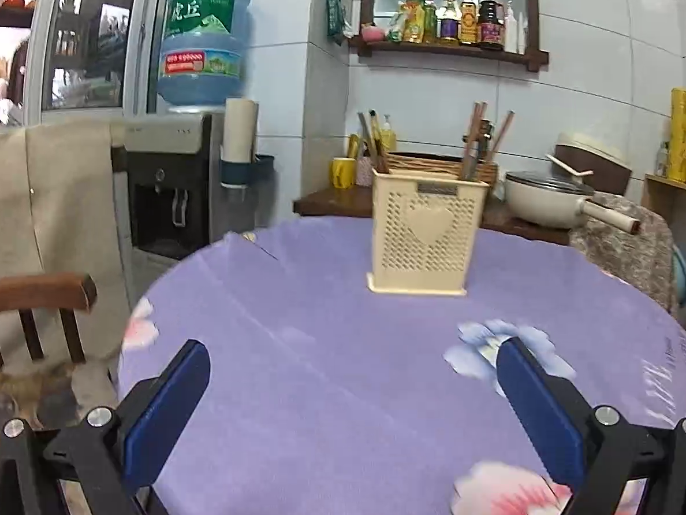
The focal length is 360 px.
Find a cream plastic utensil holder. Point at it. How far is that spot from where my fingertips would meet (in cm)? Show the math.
Where the fingertips would meet: at (351, 330), depth ≈ 13.1 cm
Cream plastic utensil holder: at (427, 215), depth ≈ 42.9 cm
Ahead = object depth − fingertip depth = 42.9 − 13.1 = 29.8 cm
Right of the fingertips ≈ 9.3 cm
Down from the fingertips ≈ -6.3 cm
Distance = √(ahead² + right² + down²) = √(29.8² + 9.3² + (-6.3)²) = 31.8 cm
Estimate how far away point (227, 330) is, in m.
0.345
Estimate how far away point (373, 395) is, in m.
0.271
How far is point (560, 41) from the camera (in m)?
1.051
